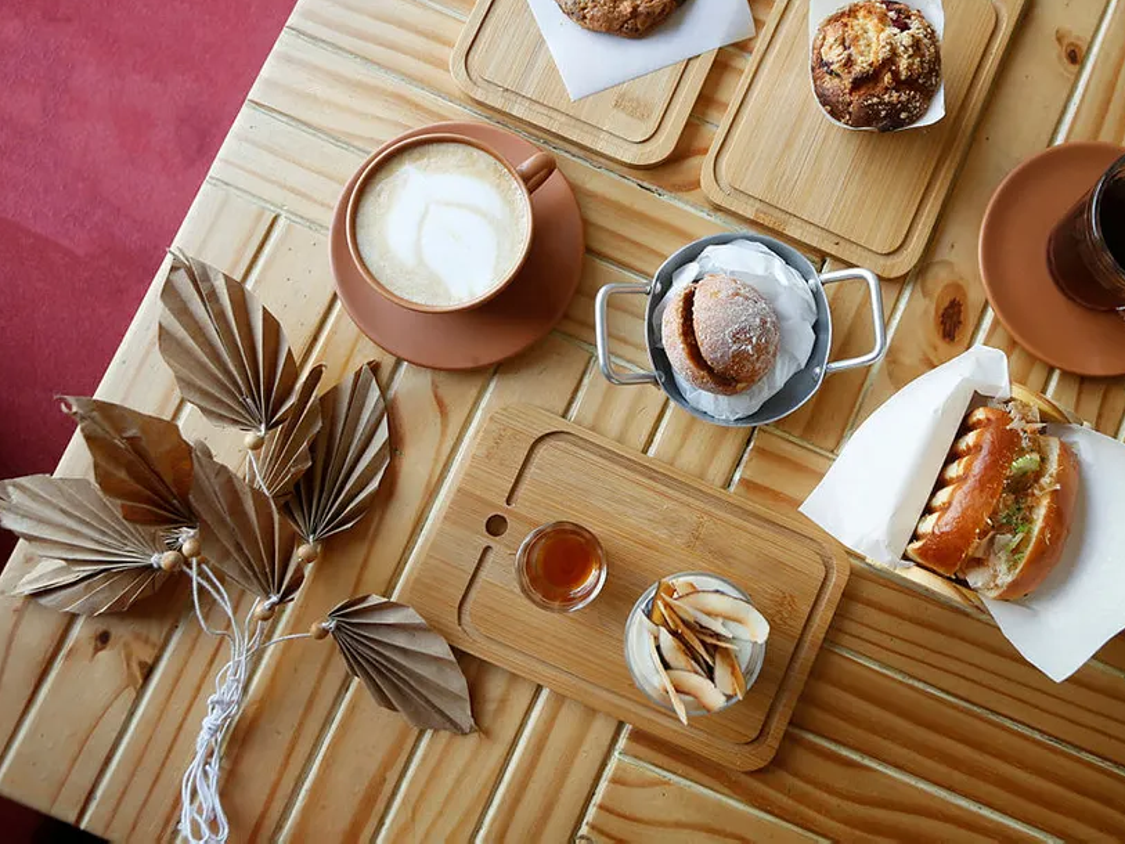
Would a 6.7 centimeters slot accommodate the terracotta coffee cup @ column 523, row 222 widthwise?
A. No
B. Yes
=> A
Before I do anything, I need to know how wide the bread roll @ column 999, row 504 is.
A. 3.6 centimeters
B. 2.5 centimeters
C. 5.3 centimeters
D. 7.6 centimeters
=> D
is the terracotta saucer @ column 502, row 310 over 30 centimeters wide
A. Yes
B. No
=> B
Actual length of the metal bowl @ column 796, row 381, please.
A. 10.8 centimeters
B. 17.1 centimeters
C. 27.0 centimeters
=> B
I'd like to know the distance between the metal bowl @ column 796, row 381 and the terracotta saucer @ column 502, row 310.
A. 8.9 centimeters
B. 4.4 centimeters
C. 18.1 centimeters
D. 36.5 centimeters
=> C
Camera-to-bread roll @ column 999, row 504 range?
A. 106.7 centimeters
B. 41.9 centimeters
C. 26.2 centimeters
D. 66.8 centimeters
=> D
